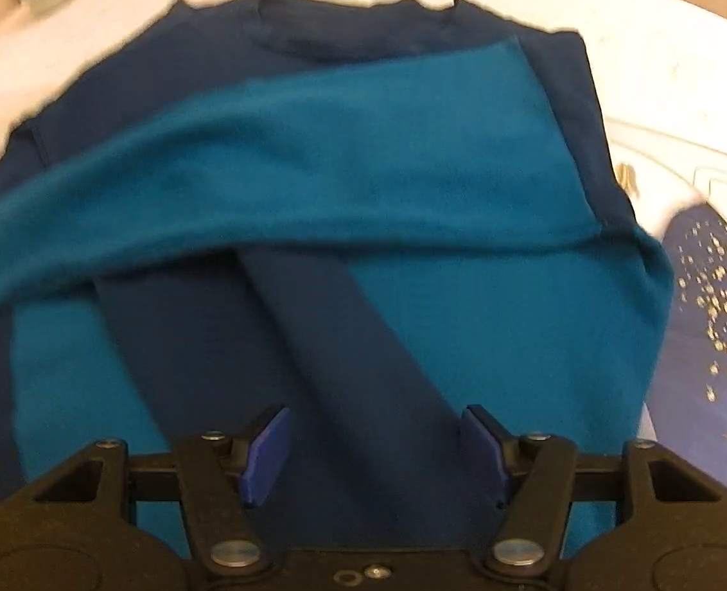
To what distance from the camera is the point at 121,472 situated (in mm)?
75

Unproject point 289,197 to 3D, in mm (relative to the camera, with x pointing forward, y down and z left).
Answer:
(218, -46, 35)

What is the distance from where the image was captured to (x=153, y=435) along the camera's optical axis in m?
0.154

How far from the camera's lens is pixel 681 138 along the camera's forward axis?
266mm

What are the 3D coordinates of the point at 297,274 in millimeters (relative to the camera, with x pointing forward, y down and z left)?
(194, -9, 27)

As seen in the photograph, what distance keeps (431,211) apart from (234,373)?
115mm

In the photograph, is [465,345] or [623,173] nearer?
[465,345]

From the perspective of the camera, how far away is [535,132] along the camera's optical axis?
0.247 m

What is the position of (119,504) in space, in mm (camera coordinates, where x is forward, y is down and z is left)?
(66, 34, 41)

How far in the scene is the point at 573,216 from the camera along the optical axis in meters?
0.215

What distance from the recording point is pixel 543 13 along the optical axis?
346mm

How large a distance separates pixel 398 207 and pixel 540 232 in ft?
0.222

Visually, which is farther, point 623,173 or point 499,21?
point 499,21

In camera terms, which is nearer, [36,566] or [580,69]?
[36,566]

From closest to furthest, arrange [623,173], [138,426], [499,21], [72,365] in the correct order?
[138,426], [72,365], [623,173], [499,21]

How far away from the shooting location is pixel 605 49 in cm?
31.9

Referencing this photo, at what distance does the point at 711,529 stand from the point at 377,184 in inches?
7.84

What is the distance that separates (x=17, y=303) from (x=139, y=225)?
0.087 metres

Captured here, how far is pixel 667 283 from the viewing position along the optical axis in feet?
0.638

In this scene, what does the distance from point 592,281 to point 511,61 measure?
0.569 feet

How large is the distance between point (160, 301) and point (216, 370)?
0.143ft

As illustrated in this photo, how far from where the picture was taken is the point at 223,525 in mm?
62

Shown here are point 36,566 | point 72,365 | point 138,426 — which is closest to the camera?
point 36,566
